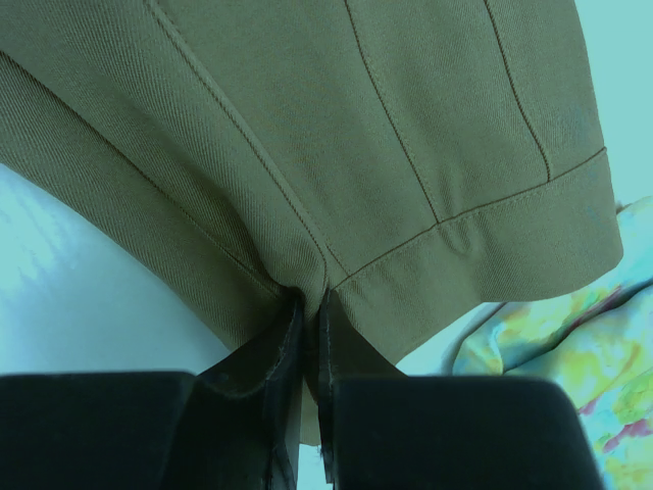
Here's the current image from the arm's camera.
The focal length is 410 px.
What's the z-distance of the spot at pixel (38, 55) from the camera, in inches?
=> 3.9 inches.
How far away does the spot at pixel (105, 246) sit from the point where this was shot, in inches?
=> 4.8 inches.
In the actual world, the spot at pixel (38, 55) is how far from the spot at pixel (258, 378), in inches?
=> 3.8 inches.
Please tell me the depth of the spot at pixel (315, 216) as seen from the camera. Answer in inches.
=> 5.5 inches.
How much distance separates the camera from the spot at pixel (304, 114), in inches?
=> 5.1 inches.
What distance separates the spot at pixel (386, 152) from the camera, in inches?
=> 5.6 inches.
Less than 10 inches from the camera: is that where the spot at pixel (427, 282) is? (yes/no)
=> Yes.
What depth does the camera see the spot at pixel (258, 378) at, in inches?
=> 2.9 inches.
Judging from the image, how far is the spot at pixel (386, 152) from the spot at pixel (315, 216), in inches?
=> 1.3 inches.
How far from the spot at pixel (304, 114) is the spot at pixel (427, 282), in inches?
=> 3.2 inches.
